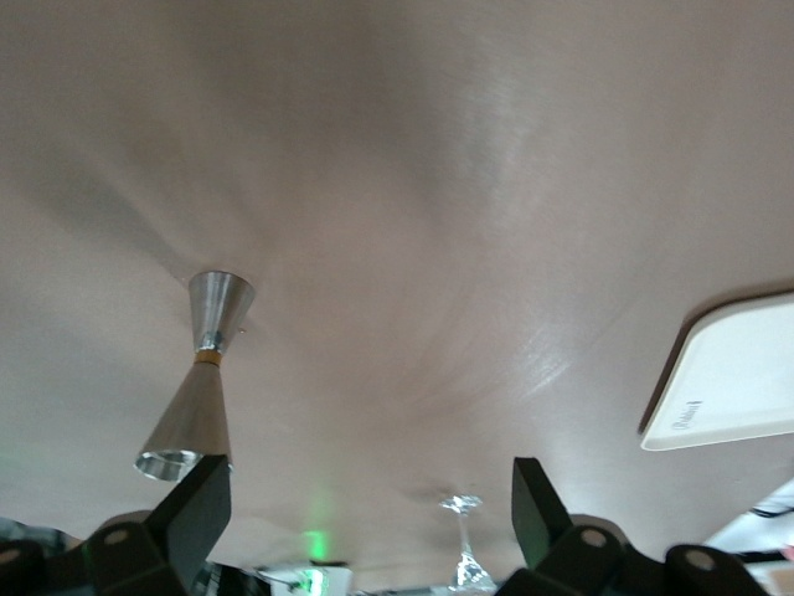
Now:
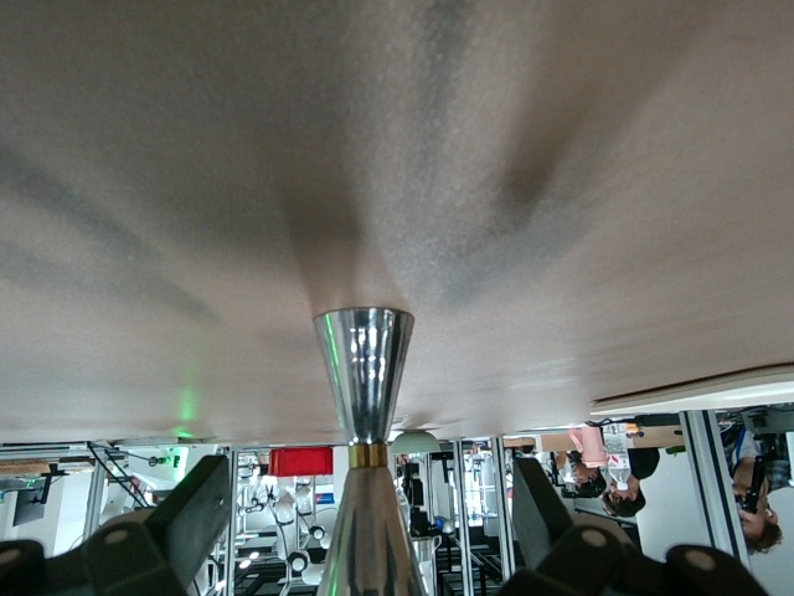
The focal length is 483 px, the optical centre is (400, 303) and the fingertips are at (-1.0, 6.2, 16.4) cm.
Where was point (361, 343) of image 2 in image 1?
[202, 287]
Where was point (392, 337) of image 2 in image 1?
[232, 289]
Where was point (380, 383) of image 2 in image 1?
[215, 311]
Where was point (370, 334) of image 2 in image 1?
[208, 282]
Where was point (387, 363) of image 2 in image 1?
[224, 302]
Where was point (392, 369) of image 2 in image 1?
[230, 308]
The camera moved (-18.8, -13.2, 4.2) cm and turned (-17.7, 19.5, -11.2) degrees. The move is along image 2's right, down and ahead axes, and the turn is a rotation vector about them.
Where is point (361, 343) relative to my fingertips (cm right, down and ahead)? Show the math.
In image 1: (202, 287)
Lens distortion: small
Corrected for the turn = (202, 287) rotated by (17.7, -19.5, 11.2) degrees = (-35, 32)
Shift in x = -35 - 361 = -396 px
Pixels from centre = -35 - 400 = -435 px
Depth = (focal length · move right - pixels from centre · move ahead) / shift = (483 · (-18.8) - (-435) · 4.2) / (-396) = (-9080.4 - (-1827)) / (-396) = -7253.4 / (-396) = 18.3 cm
Right of the camera = (x - centre x) · depth / focal length = (361 - 400) · 18.3 / 483 = -1.5 cm
Down from the camera = (y - centre y) · depth / focal length = (343 - 303) · 18.3 / 483 = 1.5 cm
Offset = (right, down, depth) - fingertips = (-1.5, 1.5, 18.3) - (-1.0, 6.2, 16.4) = (-0.5, -4.7, 1.9) cm
Is that point where the fingertips would close? no
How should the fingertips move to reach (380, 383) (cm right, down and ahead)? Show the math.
In image 1: (215, 311)
Lens distortion: small
Corrected for the turn = (215, 311) rotated by (17.7, -19.5, 11.2) degrees = (-14, 72)
Shift in x = -14 - 380 = -394 px
Pixels from centre = -14 - 400 = -414 px
Depth = (focal length · move right - pixels from centre · move ahead) / shift = (483 · (-18.8) - (-414) · 4.2) / (-394) = (-9080.4 - (-1738.8)) / (-394) = -7341.6 / (-394) = 18.6 cm
Right of the camera = (x - centre x) · depth / focal length = (380 - 400) · 18.6 / 483 = -0.8 cm
Down from the camera = (y - centre y) · depth / focal length = (383 - 303) · 18.6 / 483 = 3.1 cm
Offset = (right, down, depth) - fingertips = (-0.8, 3.1, 18.6) - (-1.0, 6.2, 16.4) = (0.2, -3.1, 2.2) cm
Is that point where the fingertips would close? no
